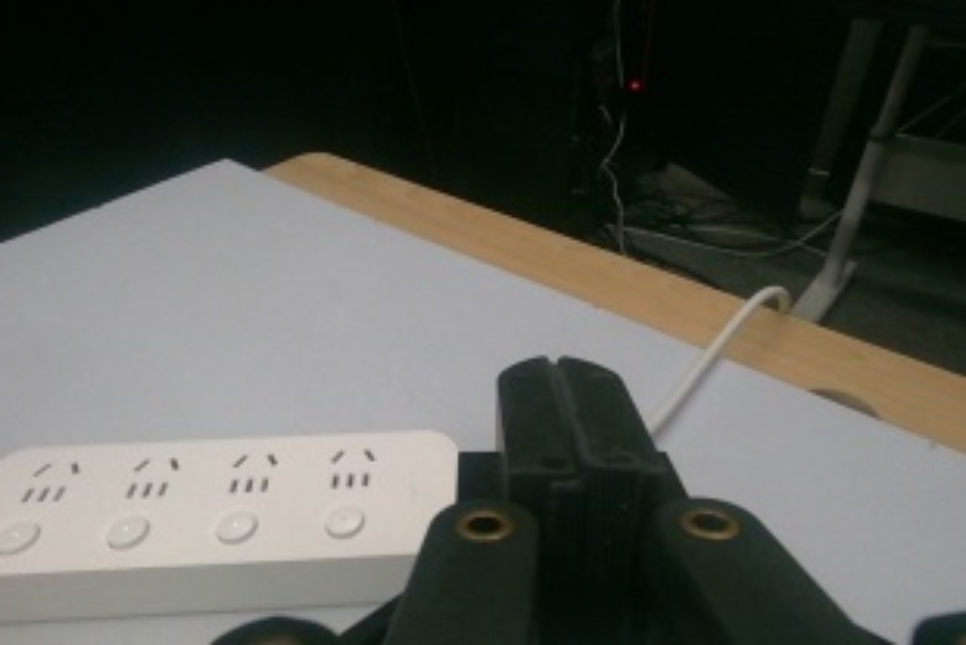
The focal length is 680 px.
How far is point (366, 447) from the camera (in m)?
0.302
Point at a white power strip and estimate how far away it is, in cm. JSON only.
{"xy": [253, 521], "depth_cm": 26.8}
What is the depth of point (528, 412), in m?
0.087
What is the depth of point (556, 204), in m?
1.821
